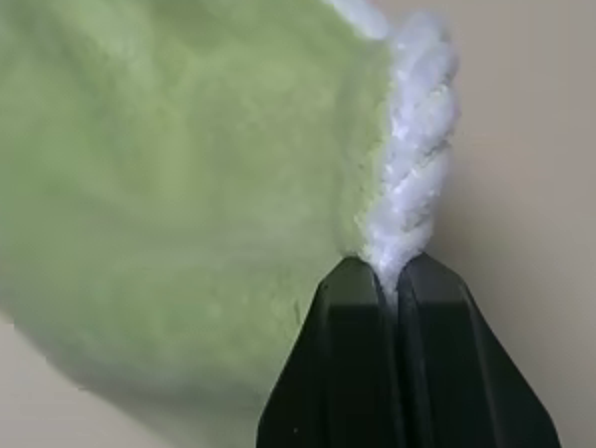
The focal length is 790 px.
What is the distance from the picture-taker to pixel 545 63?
1.056ft

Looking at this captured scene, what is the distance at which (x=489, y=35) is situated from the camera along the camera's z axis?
0.325 metres

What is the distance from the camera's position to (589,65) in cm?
32.1

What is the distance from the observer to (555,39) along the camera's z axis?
1.060 feet
